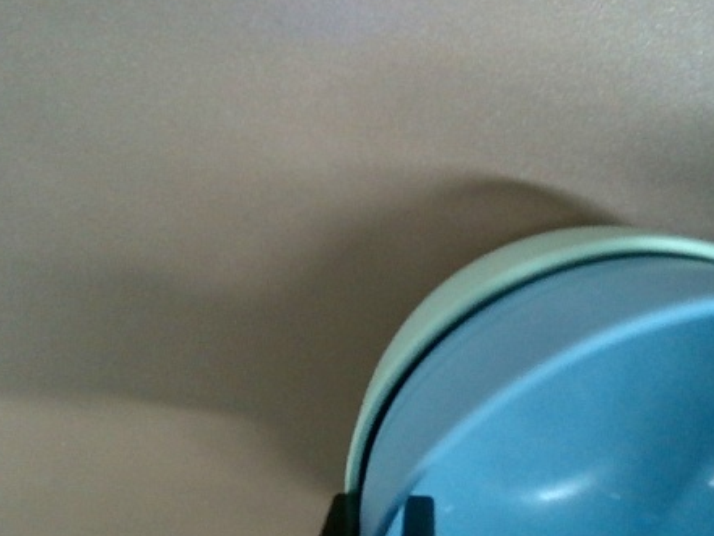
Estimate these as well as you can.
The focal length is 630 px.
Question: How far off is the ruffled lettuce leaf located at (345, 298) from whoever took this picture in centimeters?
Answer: not found

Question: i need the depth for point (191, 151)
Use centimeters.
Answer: ~18.0 centimeters

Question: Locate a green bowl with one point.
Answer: (580, 243)

